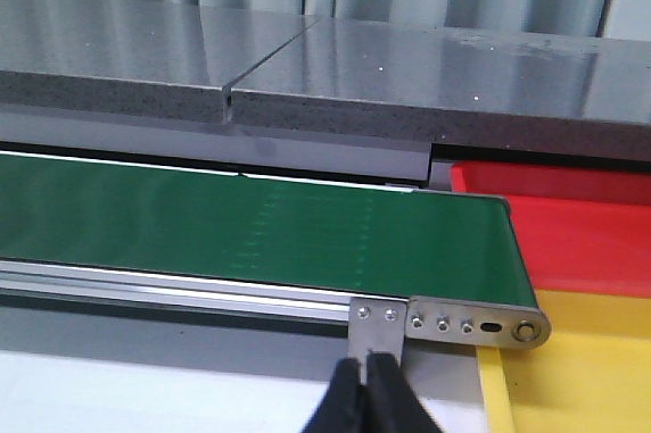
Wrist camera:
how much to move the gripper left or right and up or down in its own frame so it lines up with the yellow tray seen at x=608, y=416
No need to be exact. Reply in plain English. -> The sideways and vertical offset from the gripper's axis to the yellow tray seen at x=608, y=416 is 14cm to the right and 14cm down.
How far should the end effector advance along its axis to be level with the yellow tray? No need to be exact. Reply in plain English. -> Only counting the approach direction, the yellow tray is forward of the fingertip plane by 18cm.
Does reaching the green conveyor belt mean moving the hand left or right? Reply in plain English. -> To grasp the green conveyor belt, the jaws have to slide left.
